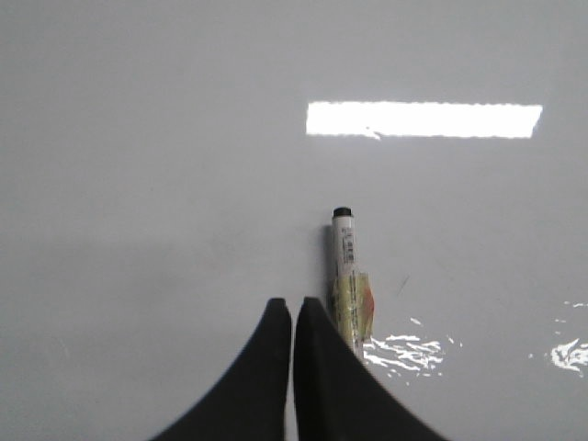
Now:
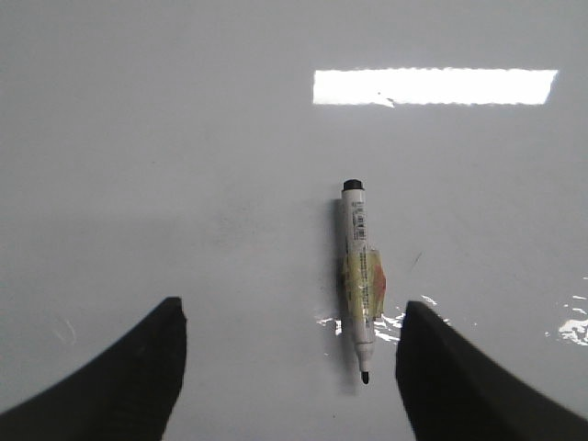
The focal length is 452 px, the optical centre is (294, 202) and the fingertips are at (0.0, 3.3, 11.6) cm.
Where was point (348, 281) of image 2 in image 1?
[338, 303]
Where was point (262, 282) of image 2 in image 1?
[254, 304]
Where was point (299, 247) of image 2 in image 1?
[291, 270]
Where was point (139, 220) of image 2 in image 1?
[135, 243]
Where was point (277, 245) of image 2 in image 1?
[270, 269]
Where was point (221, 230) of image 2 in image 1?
[216, 253]
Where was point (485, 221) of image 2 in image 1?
[470, 248]
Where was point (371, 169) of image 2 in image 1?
[360, 197]
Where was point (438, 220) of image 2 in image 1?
[425, 246]
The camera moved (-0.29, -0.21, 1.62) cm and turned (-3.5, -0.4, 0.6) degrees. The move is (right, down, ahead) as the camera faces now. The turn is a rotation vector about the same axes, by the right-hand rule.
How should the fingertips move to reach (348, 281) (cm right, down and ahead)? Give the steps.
In image 1: (338, 303)
Lens distortion: small
With the camera's turn undone = (338, 303) rotated by (3.5, 0.4, -0.6) degrees = (342, 274)
Parallax in y = 274 − 281 = -7 px, too small to triangulate
Depth by eye ≈ 29.8 cm
Right of the camera = (x − centre x) × depth ÷ focal length = (348 − 294) × 29.8 ÷ 452 = 3.6 cm
Down from the camera = (y − centre y) × depth ÷ focal length = (281 − 202) × 29.8 ÷ 452 = 5.2 cm
From the fingertips = (right, down, depth) − fingertips = (3.6, 5.2, 29.8) − (0.0, 3.3, 11.6) = (3.6, 1.9, 18.2) cm
Between the fingers? no
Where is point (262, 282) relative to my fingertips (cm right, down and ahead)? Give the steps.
In image 1: (254, 304)
Lens distortion: small
With the camera's turn undone = (254, 304) rotated by (3.5, 0.4, -0.6) degrees = (259, 276)
Parallax in y = 276 − 282 = -6 px, too small to triangulate
Depth by eye ≈ 31.3 cm
Right of the camera = (x − centre x) × depth ÷ focal length = (262 − 294) × 31.3 ÷ 452 = -2.2 cm
Down from the camera = (y − centre y) × depth ÷ focal length = (282 − 202) × 31.3 ÷ 452 = 5.5 cm
From the fingertips = (right, down, depth) − fingertips = (-2.2, 5.5, 31.3) − (0.0, 3.3, 11.6) = (-2.2, 2.2, 19.7) cm
Between the fingers? no
